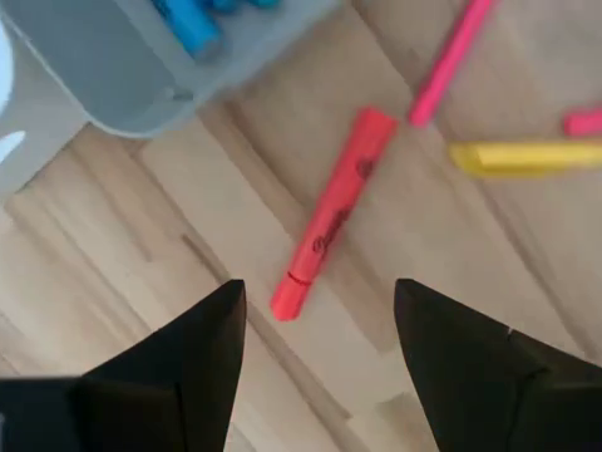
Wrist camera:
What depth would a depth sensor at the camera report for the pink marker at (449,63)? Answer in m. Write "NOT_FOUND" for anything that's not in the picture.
about 0.183 metres

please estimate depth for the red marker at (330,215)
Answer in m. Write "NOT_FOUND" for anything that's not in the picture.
about 0.199 metres

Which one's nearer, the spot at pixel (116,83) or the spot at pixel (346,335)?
the spot at pixel (116,83)

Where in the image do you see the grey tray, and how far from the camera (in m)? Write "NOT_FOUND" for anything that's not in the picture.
(121,93), 0.154 metres

